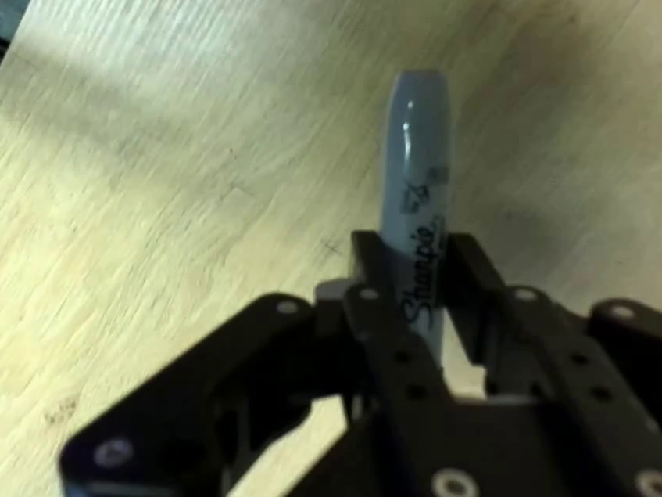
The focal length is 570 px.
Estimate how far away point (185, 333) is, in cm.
34.8
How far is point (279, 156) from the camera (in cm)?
31.0
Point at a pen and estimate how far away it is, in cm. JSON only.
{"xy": [417, 142], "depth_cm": 15.3}
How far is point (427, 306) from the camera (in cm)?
16.0
